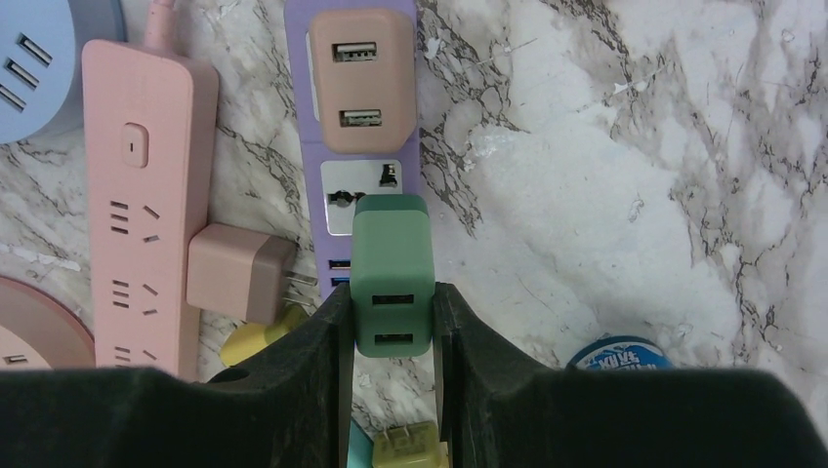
Once the picture is rotated 180 degrees, which would have the larger top-origin y pixel value, the pink power strip at column 150, row 90 or the purple power strip at column 332, row 246?
Answer: the pink power strip
To make the green plug cube at column 392, row 255 bump the pink power strip at column 150, row 90 by a sideways shove, should the shove go rightward or leftward, as the camera sees it?
Answer: leftward
Which way does the pink power strip at column 150, row 90 travel if it's shoved inward, toward the photo's middle, left or right?
Answer: right
Assuming the green plug cube at column 392, row 255 and the purple power strip at column 332, row 246 were identical in real size, which would cover more pixels, the purple power strip at column 332, row 246 or the green plug cube at column 392, row 255?
Answer: the green plug cube
